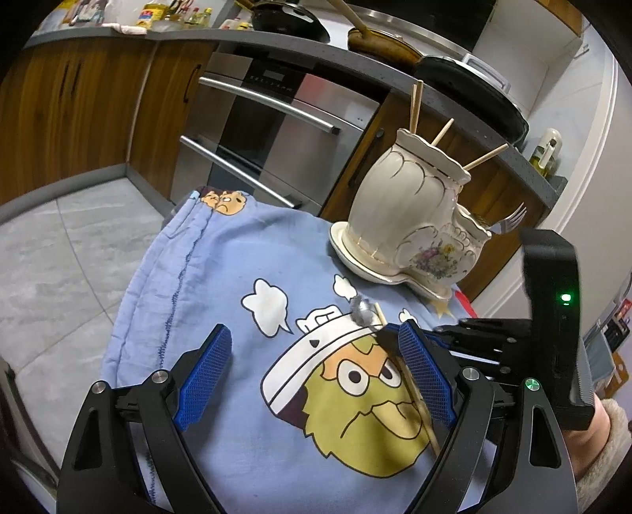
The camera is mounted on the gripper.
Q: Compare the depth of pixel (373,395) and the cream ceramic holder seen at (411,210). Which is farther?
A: the cream ceramic holder seen at (411,210)
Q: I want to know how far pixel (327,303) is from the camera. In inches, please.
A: 8.1 in
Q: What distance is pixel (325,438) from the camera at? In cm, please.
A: 11.2 cm
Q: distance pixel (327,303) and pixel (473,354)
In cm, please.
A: 13.1 cm
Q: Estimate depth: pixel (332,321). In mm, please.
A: 191 mm
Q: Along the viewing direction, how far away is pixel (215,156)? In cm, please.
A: 61.5 cm
